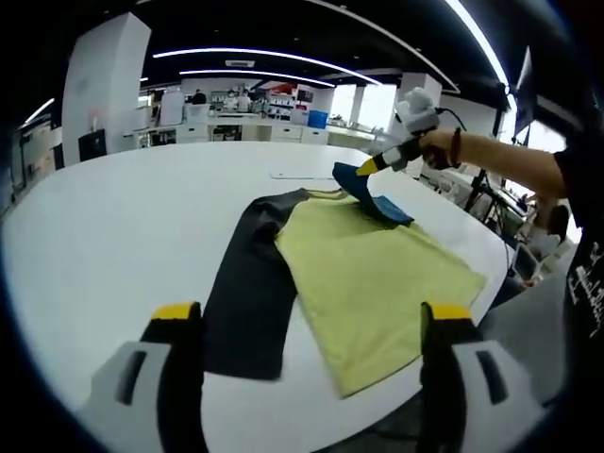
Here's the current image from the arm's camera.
The camera sees the shirt seen at [363, 270] at a depth of 11.4 inches.
The surface at [362, 317] is at a depth of 8.4 inches.
The surface at [242, 97] is at a depth of 197.6 inches.
From the viewpoint of this photo, the surface at [338, 372] is 5.9 inches away.
Along the camera's viewing axis, the surface at [221, 369] is 5.2 inches out.
The actual distance between the surface at [444, 228] and the shirt seen at [363, 270] is close to 14.3 inches.
Depth-wise, of the surface at [234, 245] and the surface at [444, 228], the nearer is the surface at [234, 245].
The surface at [285, 256] is at a depth of 10.9 inches.
